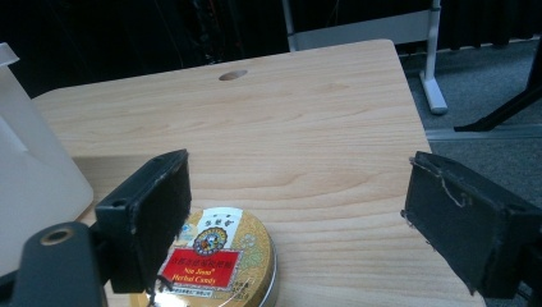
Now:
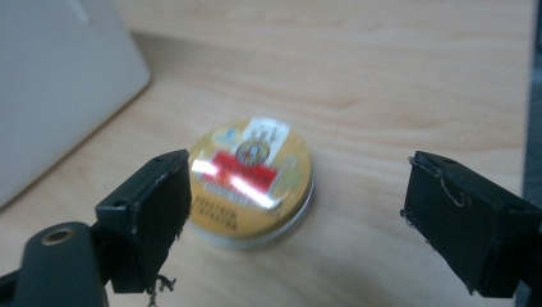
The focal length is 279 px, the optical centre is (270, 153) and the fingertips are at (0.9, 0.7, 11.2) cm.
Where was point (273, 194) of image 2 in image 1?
[237, 276]
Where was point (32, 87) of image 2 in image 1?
out of view
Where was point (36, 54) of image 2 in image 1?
out of view
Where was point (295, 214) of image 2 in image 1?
[265, 293]
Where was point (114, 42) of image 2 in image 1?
[55, 168]
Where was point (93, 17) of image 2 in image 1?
[31, 149]
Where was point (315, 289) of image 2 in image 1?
out of view
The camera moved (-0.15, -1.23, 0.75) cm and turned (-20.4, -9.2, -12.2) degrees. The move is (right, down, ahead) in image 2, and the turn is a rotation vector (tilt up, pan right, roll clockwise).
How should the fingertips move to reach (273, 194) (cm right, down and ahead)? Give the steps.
Same point in image 1: (237, 276)
Lens distortion: small
Corrected for the turn = (237, 276) rotated by (20.4, 9.2, 12.2) degrees = (270, 165)
Parallax in y = 165 - 194 = -29 px
Pixels from centre = 165 - 153 = 12 px
Depth = (focal length * move down - pixels from centre * move ahead) / parallax = (279 * (-1.23) - 12 * 0.75) / (-29) = (-343.17 - 9) / (-29) = -352.17 / (-29) = 12.1 cm
Right of the camera = (x - centre x) * depth / focal length = (273 - 270) * 12.1 / 279 = 0.1 cm
Down from the camera = (y - centre y) * depth / focal length = (194 - 153) * 12.1 / 279 = 1.8 cm
From the fingertips = (right, down, depth) - fingertips = (0.1, 1.8, 12.1) - (0.9, 0.7, 11.2) = (-0.8, 1.1, 0.9) cm
Is that point where the fingertips would close? maybe
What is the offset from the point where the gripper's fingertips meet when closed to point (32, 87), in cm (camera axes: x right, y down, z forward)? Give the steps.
Same point in image 1: out of view, so can't triangulate
Estimated depth ≈ 16.9 cm
Right of the camera ≈ -14.6 cm
Down from the camera ≈ -4.0 cm
From the fingertips = (right, down, depth) - fingertips = (-14.6, -4.0, 16.9) - (0.9, 0.7, 11.2) = (-15.5, -4.7, 5.7) cm
Is that point where the fingertips would close? no
